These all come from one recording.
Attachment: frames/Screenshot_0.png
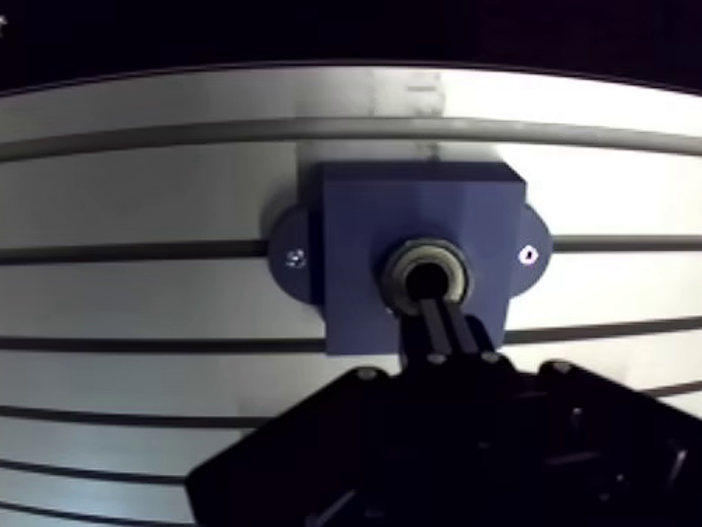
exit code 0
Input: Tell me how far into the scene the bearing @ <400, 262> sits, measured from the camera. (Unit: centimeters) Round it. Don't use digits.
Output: nineteen centimetres
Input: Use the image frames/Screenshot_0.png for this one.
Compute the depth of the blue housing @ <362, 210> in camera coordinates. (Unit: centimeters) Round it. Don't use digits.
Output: nineteen centimetres
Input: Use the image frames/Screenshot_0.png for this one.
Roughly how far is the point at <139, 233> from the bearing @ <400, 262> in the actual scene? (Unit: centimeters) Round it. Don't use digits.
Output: eleven centimetres
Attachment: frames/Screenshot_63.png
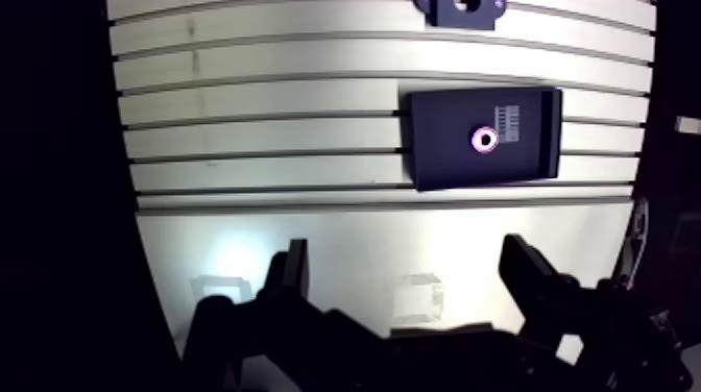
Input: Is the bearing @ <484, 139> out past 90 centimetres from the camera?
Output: no
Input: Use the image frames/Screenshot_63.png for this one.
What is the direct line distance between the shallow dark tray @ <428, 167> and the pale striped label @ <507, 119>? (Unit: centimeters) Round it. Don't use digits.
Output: thirteen centimetres
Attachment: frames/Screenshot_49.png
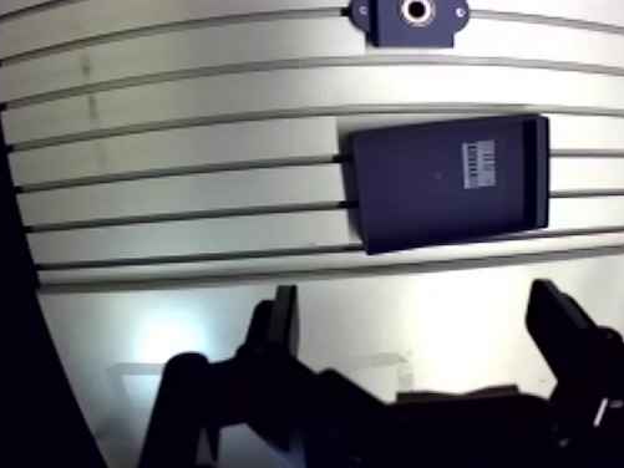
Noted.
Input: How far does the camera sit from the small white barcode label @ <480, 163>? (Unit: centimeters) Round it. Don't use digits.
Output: forty-eight centimetres
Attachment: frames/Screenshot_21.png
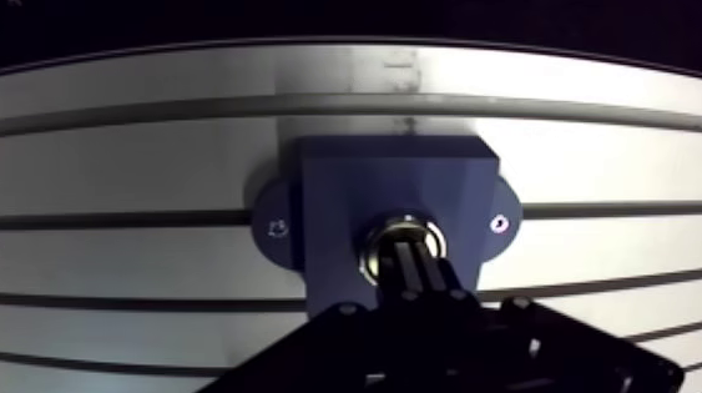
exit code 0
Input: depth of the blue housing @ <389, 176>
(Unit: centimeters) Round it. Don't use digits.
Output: eighteen centimetres
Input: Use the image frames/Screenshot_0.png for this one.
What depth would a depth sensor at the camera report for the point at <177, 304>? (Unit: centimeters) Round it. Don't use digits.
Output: twenty-three centimetres
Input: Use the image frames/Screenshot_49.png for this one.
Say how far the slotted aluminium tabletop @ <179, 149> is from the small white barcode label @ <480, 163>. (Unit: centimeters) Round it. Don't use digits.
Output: thirty-one centimetres
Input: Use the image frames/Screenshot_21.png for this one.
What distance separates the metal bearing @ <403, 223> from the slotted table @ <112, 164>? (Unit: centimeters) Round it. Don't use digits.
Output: thirteen centimetres
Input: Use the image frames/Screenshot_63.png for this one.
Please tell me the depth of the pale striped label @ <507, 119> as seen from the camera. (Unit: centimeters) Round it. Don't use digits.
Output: forty-nine centimetres
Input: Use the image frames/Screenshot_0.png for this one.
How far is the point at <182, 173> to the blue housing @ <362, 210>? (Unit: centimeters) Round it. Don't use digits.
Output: seven centimetres
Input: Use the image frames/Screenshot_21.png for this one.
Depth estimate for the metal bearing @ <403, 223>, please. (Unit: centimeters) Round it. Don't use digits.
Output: eighteen centimetres
